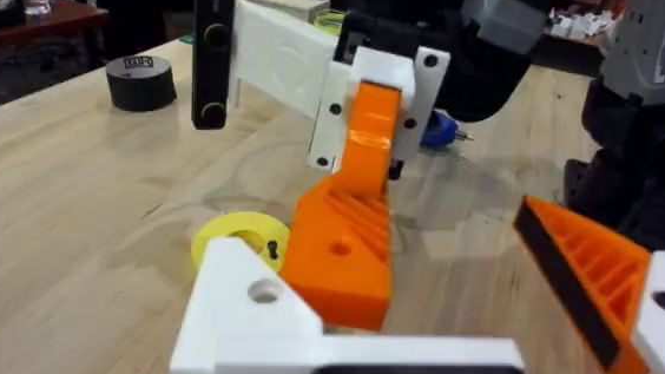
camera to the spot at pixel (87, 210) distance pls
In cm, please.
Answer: ~40.6 cm
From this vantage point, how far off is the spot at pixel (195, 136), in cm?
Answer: ~53.4 cm
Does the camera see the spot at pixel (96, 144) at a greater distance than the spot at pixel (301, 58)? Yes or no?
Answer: Yes
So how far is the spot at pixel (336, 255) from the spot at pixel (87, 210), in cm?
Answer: ~34.3 cm
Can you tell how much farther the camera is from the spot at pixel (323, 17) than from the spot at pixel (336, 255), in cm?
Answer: ~74.0 cm
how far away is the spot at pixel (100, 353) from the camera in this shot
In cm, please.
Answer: ~29.1 cm
